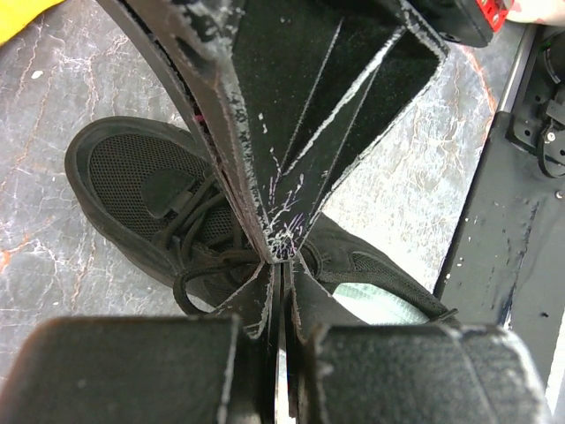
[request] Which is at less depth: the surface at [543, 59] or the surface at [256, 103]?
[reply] The surface at [256, 103].
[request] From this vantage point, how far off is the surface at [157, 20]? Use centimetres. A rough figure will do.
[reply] 5 centimetres.
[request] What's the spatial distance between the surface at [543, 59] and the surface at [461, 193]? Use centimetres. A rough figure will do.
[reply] 16 centimetres.
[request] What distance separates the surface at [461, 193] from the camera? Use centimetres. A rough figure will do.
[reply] 31 centimetres.
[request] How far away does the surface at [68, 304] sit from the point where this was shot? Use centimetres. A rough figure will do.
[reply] 23 centimetres.
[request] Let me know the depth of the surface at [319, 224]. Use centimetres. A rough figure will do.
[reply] 18 centimetres.
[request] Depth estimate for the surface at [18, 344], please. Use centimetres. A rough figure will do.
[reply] 22 centimetres.
